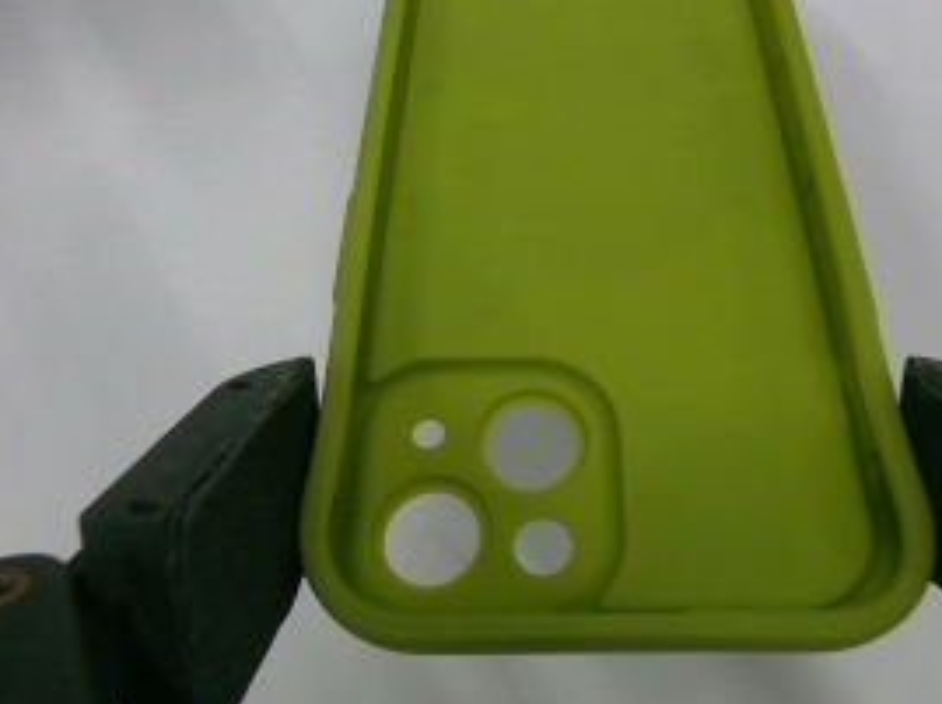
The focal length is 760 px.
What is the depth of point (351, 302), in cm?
9.4
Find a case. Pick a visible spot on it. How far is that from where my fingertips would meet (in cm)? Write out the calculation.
Where the fingertips would meet: pixel (600, 397), depth ≈ 11.2 cm
Case: pixel (607, 285), depth ≈ 10.3 cm
Ahead = object depth - fingertip depth = 10.3 - 11.2 = -0.9 cm
Right of the fingertips ≈ 0.0 cm
Down from the fingertips ≈ -1.6 cm
Total distance = sqrt(ahead^2 + right^2 + down^2) = sqrt((-0.9)^2 + 0.0^2 + (-1.6)^2) = 1.8 cm
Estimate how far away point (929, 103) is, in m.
0.198
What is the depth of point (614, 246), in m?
0.108
